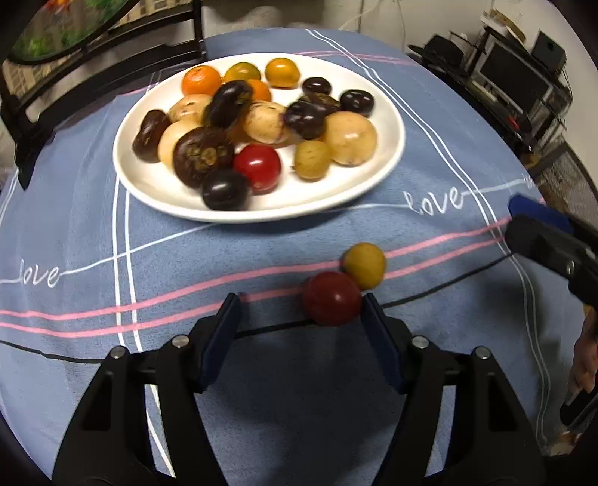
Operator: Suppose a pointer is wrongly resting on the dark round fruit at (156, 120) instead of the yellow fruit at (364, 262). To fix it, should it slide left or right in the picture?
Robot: right
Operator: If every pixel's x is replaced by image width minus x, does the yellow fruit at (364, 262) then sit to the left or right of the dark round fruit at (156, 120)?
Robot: left
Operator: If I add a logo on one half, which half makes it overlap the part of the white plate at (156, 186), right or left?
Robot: left
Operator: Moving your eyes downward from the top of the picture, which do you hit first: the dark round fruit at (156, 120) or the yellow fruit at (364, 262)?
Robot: the dark round fruit
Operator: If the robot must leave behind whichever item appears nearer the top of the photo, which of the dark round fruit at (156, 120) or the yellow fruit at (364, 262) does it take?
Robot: the yellow fruit
